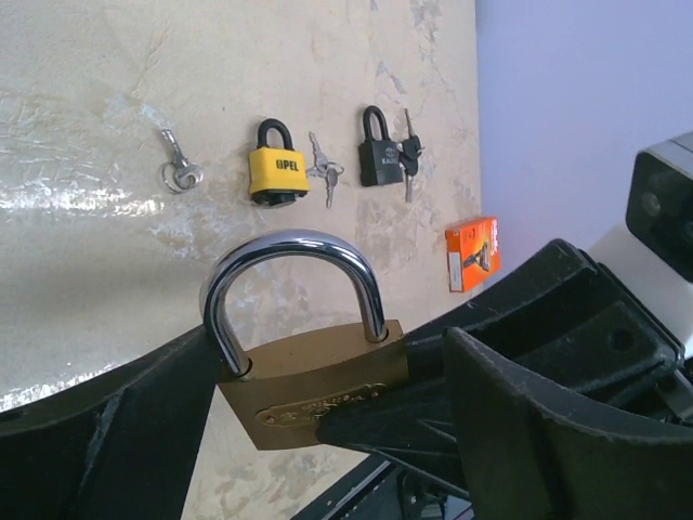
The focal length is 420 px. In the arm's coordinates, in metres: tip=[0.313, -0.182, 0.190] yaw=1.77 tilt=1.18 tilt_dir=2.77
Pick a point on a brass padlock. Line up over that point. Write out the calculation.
Brass padlock: pixel (299, 376)
Going straight down, the gripper lands at: (319, 332)
Error right in the image ≈ -0.010 m
Error up in the image ≈ -0.014 m
Image right, in the arm's axes = (cos(yaw), sin(yaw)) = (cos(1.77), sin(1.77)) = (-0.198, 0.980)
Image up, in the arm's axes = (-sin(yaw), cos(yaw)) = (-0.980, -0.198)
Move = error right × image right + error up × image up = -0.010 × (-0.198, 0.980) + (-0.014) × (-0.980, -0.198) = (0.016, -0.007) m
Goal = tip + move = (0.313, -0.182) + (0.016, -0.007) = (0.329, -0.189) m
Length of the move = √(0.016² + (-0.007)²) = 0.017 m
Lined up to begin with (within 0.02 m)? 0.017 < 0.02, so yes
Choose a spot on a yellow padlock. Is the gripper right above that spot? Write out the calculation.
Yellow padlock: pixel (277, 168)
Going straight down, the gripper lands at: (319, 332)
Error right in the image ≈ 0.113 m, ignoring height (the point only appears left of the landing spot because of the viewpoint)
Error up in the image ≈ 0.108 m
Image right, in the arm's axes = (cos(yaw), sin(yaw)) = (cos(1.77), sin(1.77)) = (-0.198, 0.980)
Image up, in the arm's axes = (-sin(yaw), cos(yaw)) = (-0.980, -0.198)
Move = error right × image right + error up × image up = 0.113 × (-0.198, 0.980) + 0.108 × (-0.980, -0.198) = (-0.128, 0.089) m
Goal = tip + move = (0.313, -0.182) + (-0.128, 0.089) = (0.185, -0.093) m
Length of the move = √((-0.128)² + 0.089²) = 0.156 m
Lined up (within 0.02 m)? 0.156 ≥ 0.02, so no
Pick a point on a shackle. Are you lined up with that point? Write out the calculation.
Shackle: pixel (295, 243)
Going straight down, the gripper lands at: (319, 332)
Error right in the image ≈ -0.031 m
Error up in the image ≈ 0.028 m
Image right, in the arm's axes = (cos(yaw), sin(yaw)) = (cos(1.77), sin(1.77)) = (-0.198, 0.980)
Image up, in the arm's axes = (-sin(yaw), cos(yaw)) = (-0.980, -0.198)
Move = error right × image right + error up × image up = -0.031 × (-0.198, 0.980) + 0.028 × (-0.980, -0.198) = (-0.021, -0.036) m
Goal = tip + move = (0.313, -0.182) + (-0.021, -0.036) = (0.292, -0.218) m
Length of the move = √((-0.021)² + (-0.036)²) = 0.042 m
Lined up (within 0.02 m)? 0.042 ≥ 0.02, so no
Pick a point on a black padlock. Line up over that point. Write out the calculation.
Black padlock: pixel (379, 156)
Going straight down, the gripper lands at: (319, 332)
Error right in the image ≈ 0.261 m
Error up in the image ≈ 0.154 m
Image right, in the arm's axes = (cos(yaw), sin(yaw)) = (cos(1.77), sin(1.77)) = (-0.198, 0.980)
Image up, in the arm's axes = (-sin(yaw), cos(yaw)) = (-0.980, -0.198)
Move = error right × image right + error up × image up = 0.261 × (-0.198, 0.980) + 0.154 × (-0.980, -0.198) = (-0.203, 0.225) m
Goal = tip + move = (0.313, -0.182) + (-0.203, 0.225) = (0.110, 0.043) m
Length of the move = √((-0.203)² + 0.225²) = 0.303 m
Lined up to begin with (within 0.02 m)? 0.303 ≥ 0.02, so no
